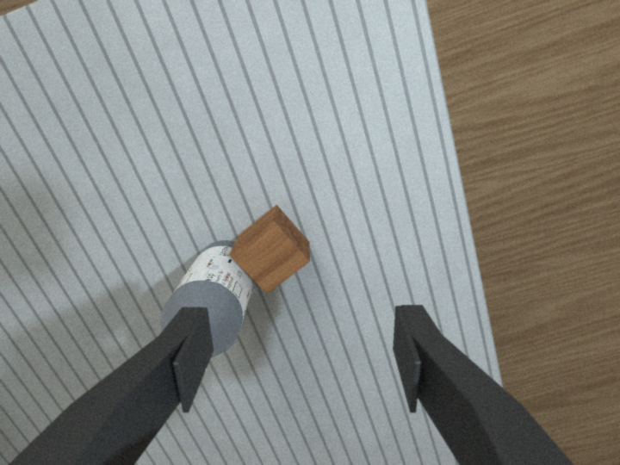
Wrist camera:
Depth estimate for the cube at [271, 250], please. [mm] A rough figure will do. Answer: Close to 299 millimeters.
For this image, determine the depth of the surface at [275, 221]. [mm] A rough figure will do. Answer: Roughly 296 millimeters.
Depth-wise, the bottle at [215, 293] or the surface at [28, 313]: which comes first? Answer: Going with the bottle at [215, 293].
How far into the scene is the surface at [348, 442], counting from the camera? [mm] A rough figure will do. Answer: Close to 429 millimeters.
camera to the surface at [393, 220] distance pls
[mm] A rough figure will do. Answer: It's 341 millimeters away.
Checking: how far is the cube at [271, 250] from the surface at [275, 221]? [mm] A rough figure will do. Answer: Around 23 millimeters.
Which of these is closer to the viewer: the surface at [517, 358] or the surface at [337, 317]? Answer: I'd say the surface at [337, 317].
